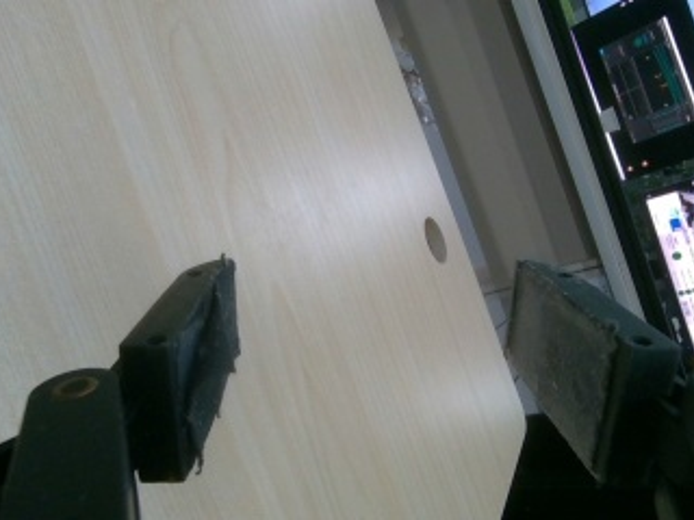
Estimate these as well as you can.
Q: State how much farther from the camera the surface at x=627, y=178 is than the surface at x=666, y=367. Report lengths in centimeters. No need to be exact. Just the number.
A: 158
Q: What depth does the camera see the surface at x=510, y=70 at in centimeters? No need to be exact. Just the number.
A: 166
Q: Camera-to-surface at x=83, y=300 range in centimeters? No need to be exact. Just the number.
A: 18
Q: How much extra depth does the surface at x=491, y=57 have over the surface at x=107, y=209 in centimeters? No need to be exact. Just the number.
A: 148
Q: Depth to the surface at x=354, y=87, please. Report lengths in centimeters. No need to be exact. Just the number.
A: 44
